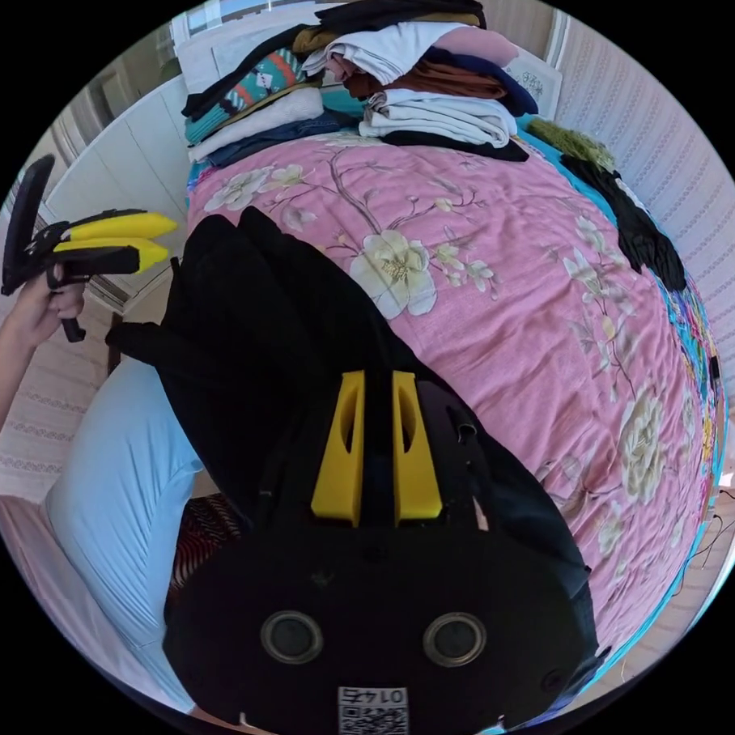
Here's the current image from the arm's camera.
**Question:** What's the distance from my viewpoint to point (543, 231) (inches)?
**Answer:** 9.7 in

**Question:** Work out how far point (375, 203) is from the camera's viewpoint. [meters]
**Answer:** 0.245 m

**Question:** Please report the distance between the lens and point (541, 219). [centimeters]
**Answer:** 25.6 cm

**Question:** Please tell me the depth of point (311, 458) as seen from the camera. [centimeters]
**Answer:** 7.4 cm

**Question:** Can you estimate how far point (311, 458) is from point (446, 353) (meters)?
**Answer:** 0.153 m

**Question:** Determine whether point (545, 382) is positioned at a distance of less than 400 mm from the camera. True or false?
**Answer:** True

